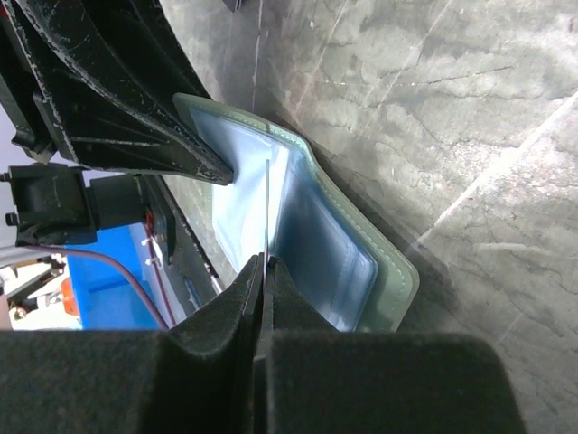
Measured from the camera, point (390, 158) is 12.9 cm away.
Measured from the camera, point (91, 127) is 18.5 cm away.
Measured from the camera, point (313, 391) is 3.0 cm away.
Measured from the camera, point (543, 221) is 9.1 cm away.
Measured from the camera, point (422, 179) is 11.9 cm away.
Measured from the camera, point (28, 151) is 18.7 cm away.
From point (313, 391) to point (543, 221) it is 8.4 cm.
